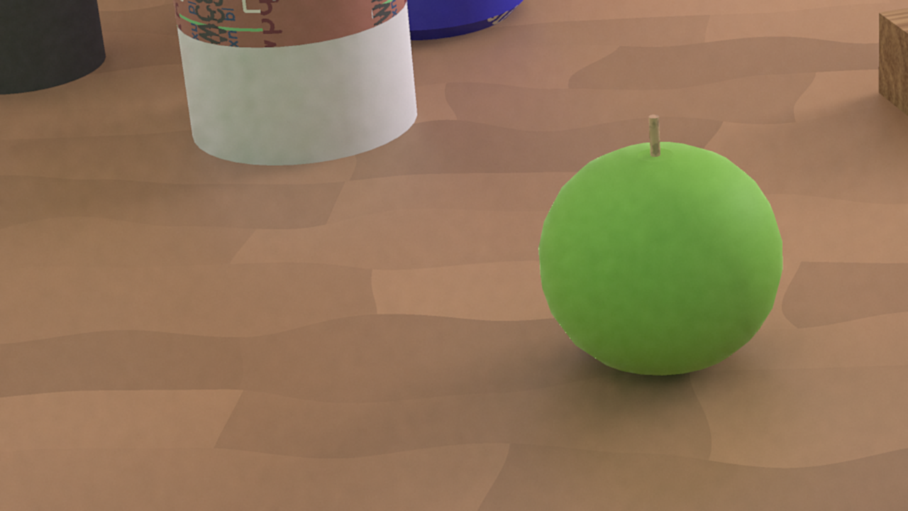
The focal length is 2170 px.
Which of the point at x=792, y=240 and the point at x=655, y=353 is the camera farther from?
The point at x=792, y=240.
Estimate how far from the lens the point at x=579, y=235 is.
0.524 m.
Does the point at x=816, y=262 appear closer to the camera than the point at x=7, y=20 in this picture? Return a boolean.
True
Judge whether the point at x=567, y=312 lies more than 0.36 m away from the camera. Return a boolean.
True
Depth of the point at x=419, y=40 from the viewer?
0.798 m.
